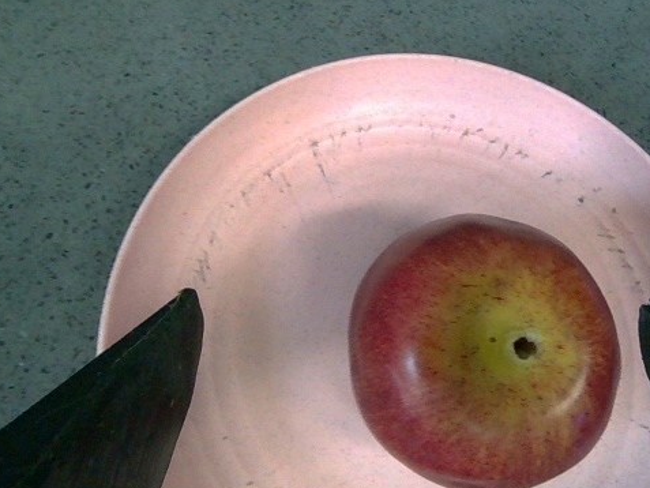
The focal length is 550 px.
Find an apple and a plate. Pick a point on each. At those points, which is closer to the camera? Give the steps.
Apple: at (481, 351), depth ≈ 13.3 cm
Plate: at (286, 205), depth ≈ 22.3 cm
Depths: 13.3 < 22.3
Closer to the camera: apple
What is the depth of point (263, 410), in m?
0.186
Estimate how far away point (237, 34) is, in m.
0.272
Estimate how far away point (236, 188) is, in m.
0.218
